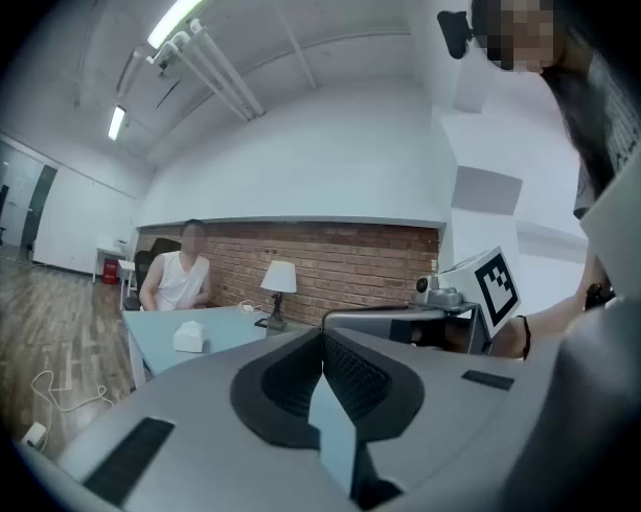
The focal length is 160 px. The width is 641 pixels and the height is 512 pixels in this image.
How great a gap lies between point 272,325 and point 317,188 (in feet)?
2.704

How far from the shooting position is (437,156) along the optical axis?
2.370 ft

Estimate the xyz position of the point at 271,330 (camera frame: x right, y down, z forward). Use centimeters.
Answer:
(-21.4, 32.6, 63.8)

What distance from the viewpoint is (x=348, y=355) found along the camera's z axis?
0.076m

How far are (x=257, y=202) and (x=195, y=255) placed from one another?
0.604 meters

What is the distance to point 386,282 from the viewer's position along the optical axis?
33.83 inches

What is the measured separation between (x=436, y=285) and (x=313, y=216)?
2.829ft

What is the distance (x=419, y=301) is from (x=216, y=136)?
9.189ft

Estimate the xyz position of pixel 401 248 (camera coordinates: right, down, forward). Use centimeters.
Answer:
(47.4, -4.5, 86.8)

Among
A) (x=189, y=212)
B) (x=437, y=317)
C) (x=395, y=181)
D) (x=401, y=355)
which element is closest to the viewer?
(x=401, y=355)

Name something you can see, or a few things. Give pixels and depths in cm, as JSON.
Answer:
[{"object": "packet", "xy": [189, 338], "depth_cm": 37.7}]

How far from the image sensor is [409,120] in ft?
2.771

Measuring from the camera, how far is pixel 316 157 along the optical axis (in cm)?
101.8

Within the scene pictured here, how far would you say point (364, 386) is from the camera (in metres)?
0.064

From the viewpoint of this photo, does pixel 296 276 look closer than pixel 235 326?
No

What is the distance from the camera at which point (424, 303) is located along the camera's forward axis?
5.92 inches

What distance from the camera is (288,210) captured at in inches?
39.14

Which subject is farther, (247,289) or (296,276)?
(247,289)
